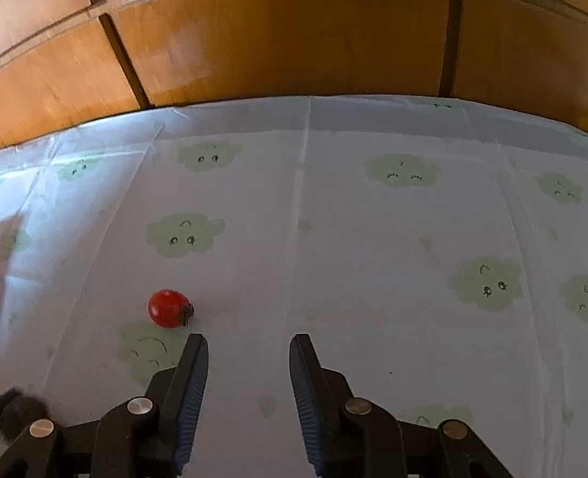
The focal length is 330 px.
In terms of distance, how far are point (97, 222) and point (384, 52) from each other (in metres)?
0.344

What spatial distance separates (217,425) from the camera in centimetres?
16.7

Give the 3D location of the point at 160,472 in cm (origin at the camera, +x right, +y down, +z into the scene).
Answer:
(-2.9, 5.4, 5.7)

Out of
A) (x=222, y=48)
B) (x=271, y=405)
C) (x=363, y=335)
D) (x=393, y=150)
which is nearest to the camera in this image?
(x=271, y=405)

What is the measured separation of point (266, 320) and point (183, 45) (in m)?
0.316

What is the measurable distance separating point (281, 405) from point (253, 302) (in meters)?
0.071

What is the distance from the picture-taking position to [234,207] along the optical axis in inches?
10.33

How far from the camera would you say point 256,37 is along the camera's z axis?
310 millimetres

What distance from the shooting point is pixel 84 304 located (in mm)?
217

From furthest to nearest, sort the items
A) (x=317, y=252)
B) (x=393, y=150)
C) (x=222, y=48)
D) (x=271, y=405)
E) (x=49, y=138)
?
(x=49, y=138) > (x=222, y=48) > (x=393, y=150) > (x=317, y=252) > (x=271, y=405)

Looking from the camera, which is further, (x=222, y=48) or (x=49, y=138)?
(x=49, y=138)

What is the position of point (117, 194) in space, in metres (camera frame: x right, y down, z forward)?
(-0.169, -0.045, 0.285)

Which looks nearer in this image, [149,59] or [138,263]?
[138,263]

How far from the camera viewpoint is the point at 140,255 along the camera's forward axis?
0.241 metres

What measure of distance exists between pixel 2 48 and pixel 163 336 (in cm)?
47.7

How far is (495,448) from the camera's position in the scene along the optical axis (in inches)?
5.62

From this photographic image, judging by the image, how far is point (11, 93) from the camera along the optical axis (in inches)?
13.28

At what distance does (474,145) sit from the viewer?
289 mm

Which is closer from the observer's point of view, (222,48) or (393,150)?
(393,150)

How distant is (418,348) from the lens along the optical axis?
0.615ft

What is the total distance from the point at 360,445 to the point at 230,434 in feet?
0.415

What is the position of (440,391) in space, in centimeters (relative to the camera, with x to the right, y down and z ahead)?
(9.1, 8.9, 17.0)

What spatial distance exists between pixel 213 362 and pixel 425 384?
13.2 cm
